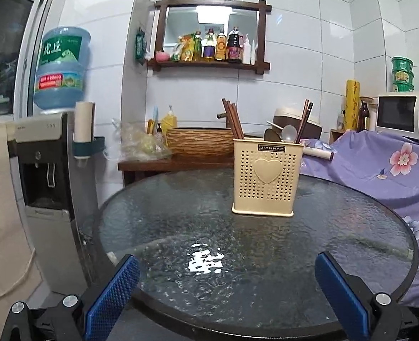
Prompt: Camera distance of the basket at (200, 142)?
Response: Around 99cm.

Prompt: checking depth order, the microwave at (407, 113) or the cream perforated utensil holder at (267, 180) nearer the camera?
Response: The cream perforated utensil holder.

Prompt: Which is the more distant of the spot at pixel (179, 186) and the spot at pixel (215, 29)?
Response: The spot at pixel (215, 29).

